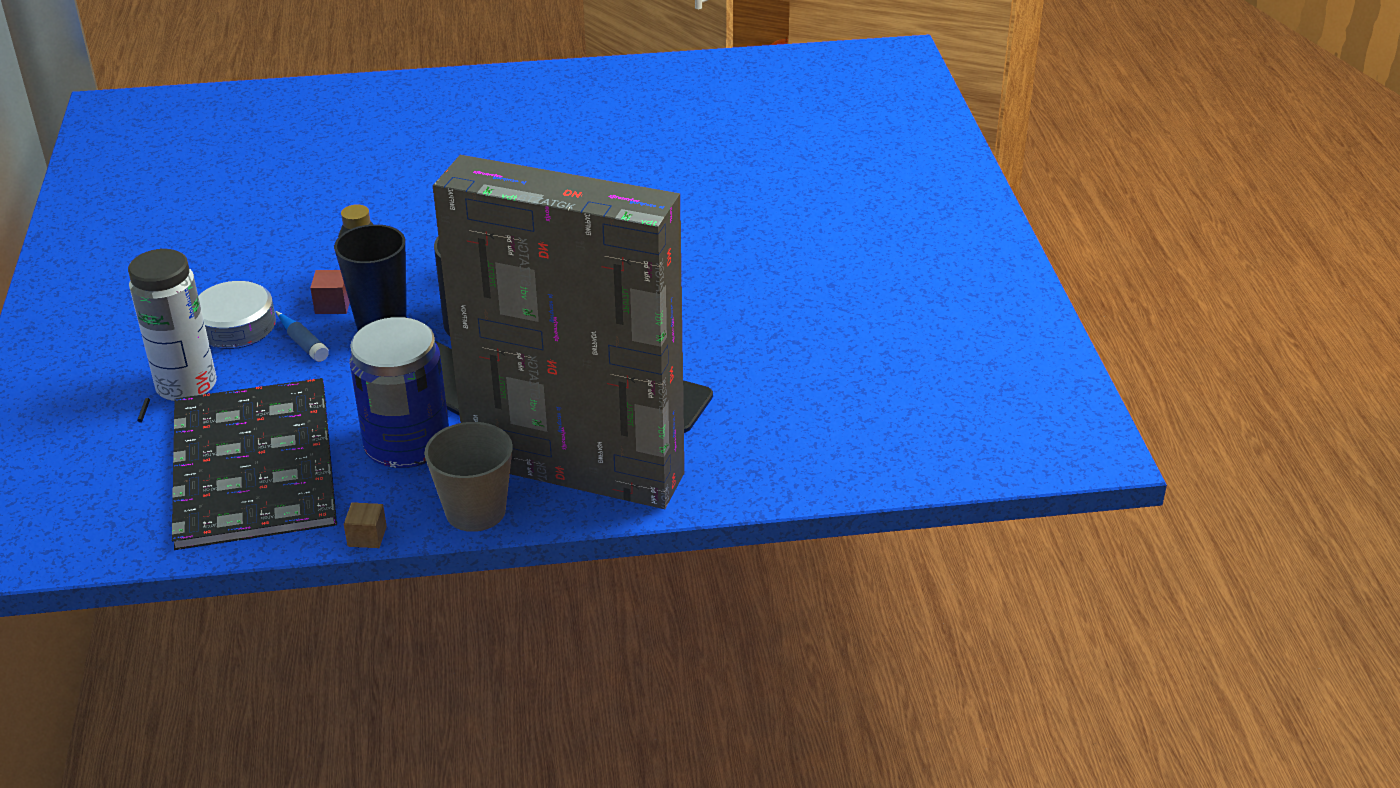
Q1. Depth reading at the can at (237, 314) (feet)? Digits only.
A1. 6.0

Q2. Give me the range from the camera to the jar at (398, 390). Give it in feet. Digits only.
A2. 5.3

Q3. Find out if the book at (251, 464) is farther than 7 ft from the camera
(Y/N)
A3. N.

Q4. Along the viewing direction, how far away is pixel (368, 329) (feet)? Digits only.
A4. 5.4

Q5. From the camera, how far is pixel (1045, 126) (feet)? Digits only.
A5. 11.4

